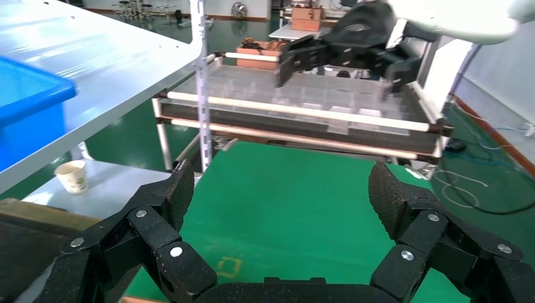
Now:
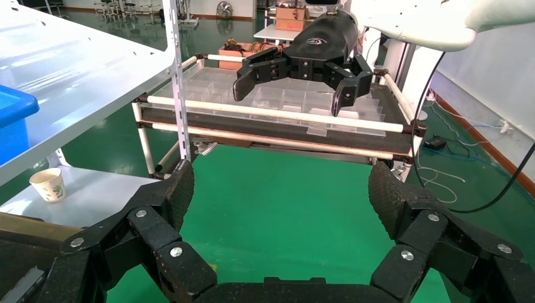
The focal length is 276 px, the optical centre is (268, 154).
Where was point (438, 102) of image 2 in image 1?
[458, 104]
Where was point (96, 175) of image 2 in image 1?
[117, 169]
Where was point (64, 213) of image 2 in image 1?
[86, 205]
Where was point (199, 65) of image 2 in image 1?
[217, 63]
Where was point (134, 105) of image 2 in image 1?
[154, 100]
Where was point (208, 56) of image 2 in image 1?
[226, 54]
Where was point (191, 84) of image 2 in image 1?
[210, 81]
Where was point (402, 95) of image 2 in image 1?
[424, 94]
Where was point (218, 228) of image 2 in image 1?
[241, 223]
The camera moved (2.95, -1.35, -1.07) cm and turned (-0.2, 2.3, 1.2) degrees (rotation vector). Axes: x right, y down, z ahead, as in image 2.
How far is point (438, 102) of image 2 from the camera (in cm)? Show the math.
Same point in image 1: (458, 104)
Lens distortion: small
With the camera's turn undone = (458, 104) rotated by (0.2, -2.3, -1.2) degrees = (441, 101)
Parallax in x = 441 − 438 = 3 px, too small to triangulate
Depth by eye ≈ 328.9 cm
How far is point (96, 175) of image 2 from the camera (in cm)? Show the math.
Same point in image 1: (117, 169)
Lens distortion: small
With the camera's turn undone = (117, 169) rotated by (0.2, -2.3, -1.2) degrees = (103, 172)
Parallax in x = 103 − 96 = 7 px, too small to triangulate
Depth by eye ≈ 91.3 cm
